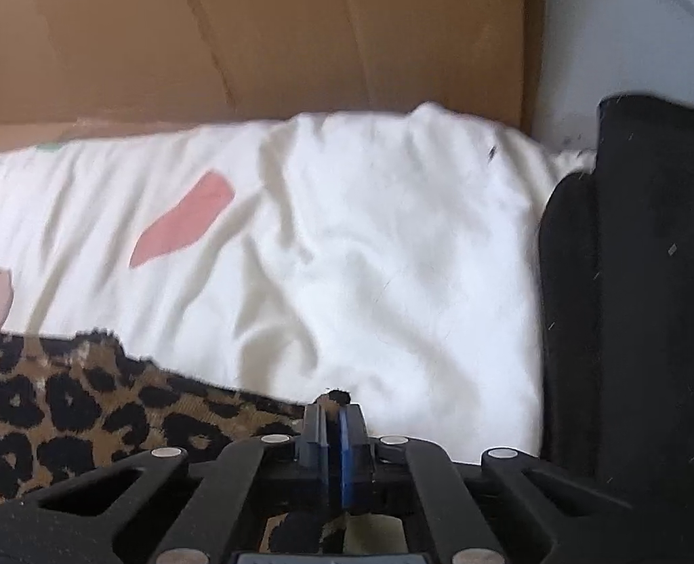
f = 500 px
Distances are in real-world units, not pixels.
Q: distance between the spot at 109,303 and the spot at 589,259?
25.5 cm
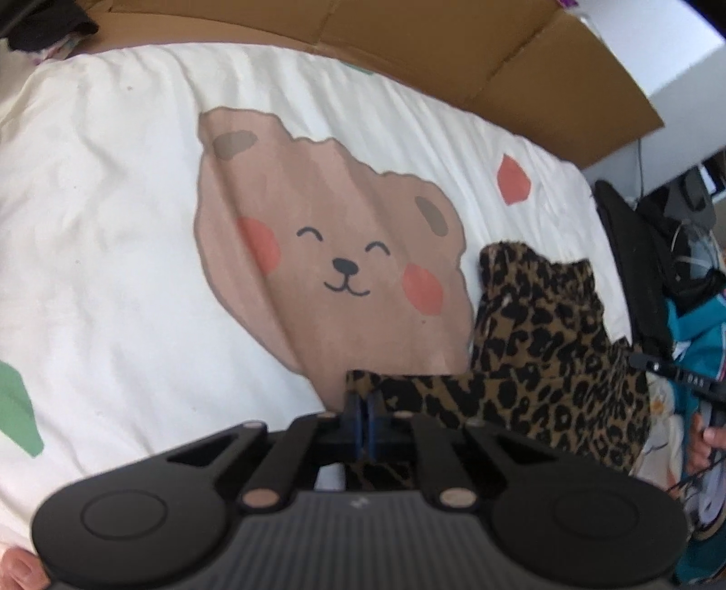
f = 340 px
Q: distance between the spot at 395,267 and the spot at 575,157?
40.5 cm
